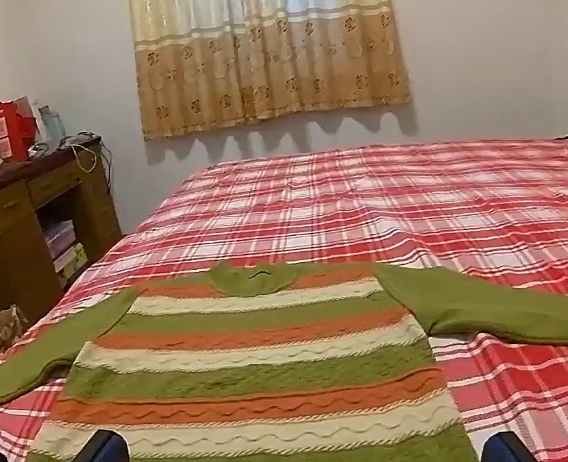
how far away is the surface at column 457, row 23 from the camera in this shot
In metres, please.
2.049 m
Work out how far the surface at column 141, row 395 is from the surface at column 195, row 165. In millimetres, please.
2163 mm
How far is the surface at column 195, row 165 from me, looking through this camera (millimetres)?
2449 mm
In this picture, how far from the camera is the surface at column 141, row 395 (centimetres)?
39.2 cm
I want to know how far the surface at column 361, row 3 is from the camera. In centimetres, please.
205.1 cm
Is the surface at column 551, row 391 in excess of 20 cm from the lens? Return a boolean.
True
